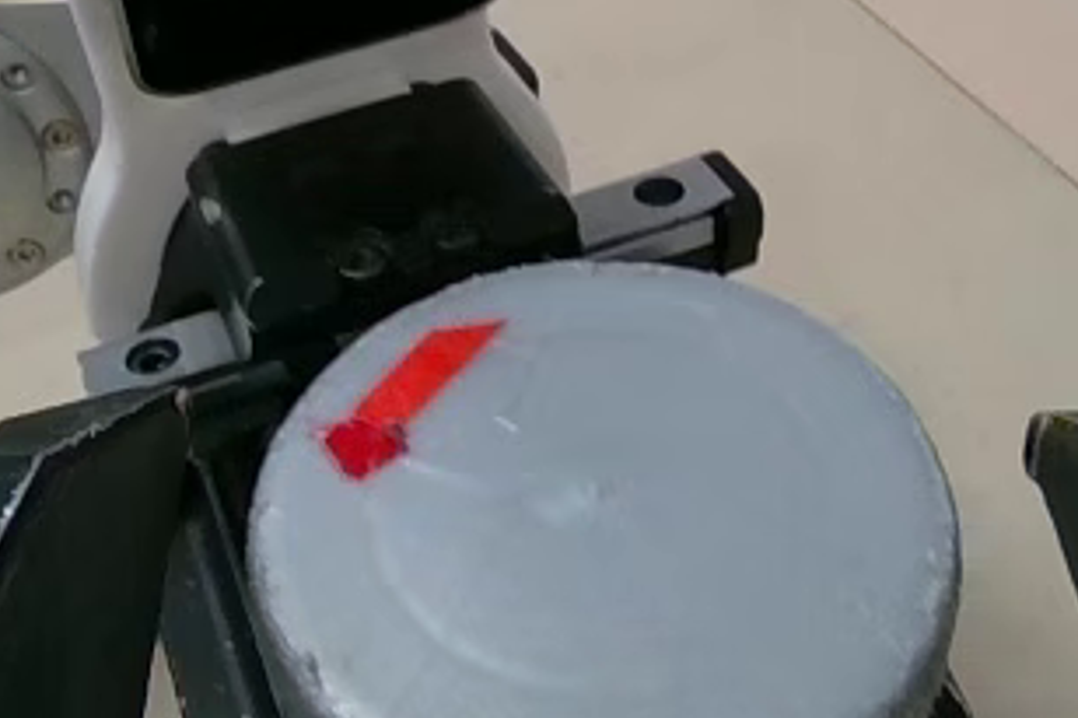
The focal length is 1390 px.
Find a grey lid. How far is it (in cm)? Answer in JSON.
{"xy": [610, 516], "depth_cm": 9.1}
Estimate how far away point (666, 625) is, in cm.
8.6
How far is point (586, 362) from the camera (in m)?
0.101
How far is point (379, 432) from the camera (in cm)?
9.8
